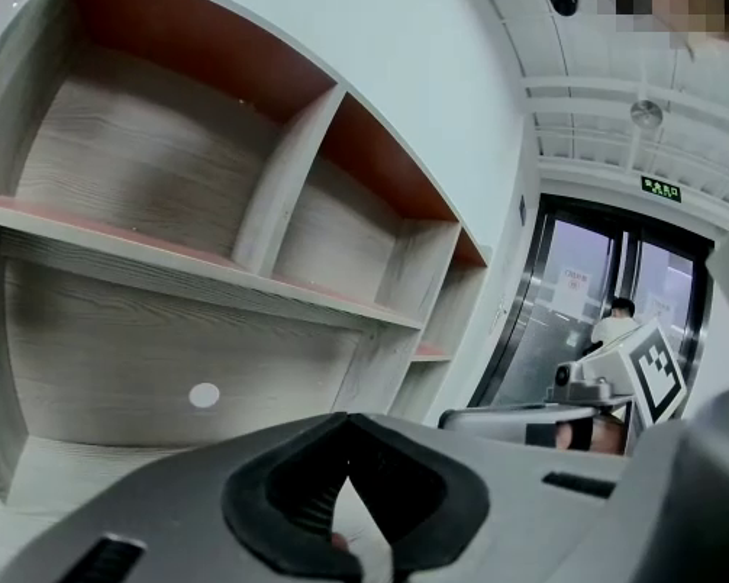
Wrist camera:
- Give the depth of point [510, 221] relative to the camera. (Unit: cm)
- roughly 127.6 cm
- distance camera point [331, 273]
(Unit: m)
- roughly 0.389 m
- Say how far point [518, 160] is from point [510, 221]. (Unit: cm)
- roughly 38.6 cm
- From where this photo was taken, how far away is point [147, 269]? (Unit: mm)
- roughly 186 mm
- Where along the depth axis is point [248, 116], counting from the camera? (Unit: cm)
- roughly 23.0 cm
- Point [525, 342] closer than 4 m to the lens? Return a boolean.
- true
